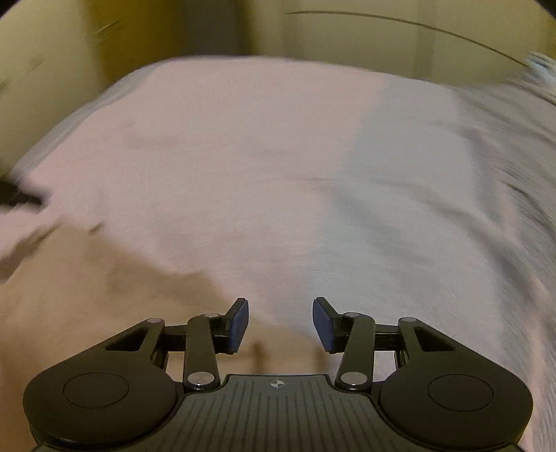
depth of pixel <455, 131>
about 38.6 centimeters
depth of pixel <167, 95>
about 61.8 centimeters
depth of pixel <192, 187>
about 33.6 centimeters
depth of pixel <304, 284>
about 22.5 centimeters
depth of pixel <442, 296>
about 19.6 centimeters
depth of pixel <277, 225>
about 27.4 centimeters
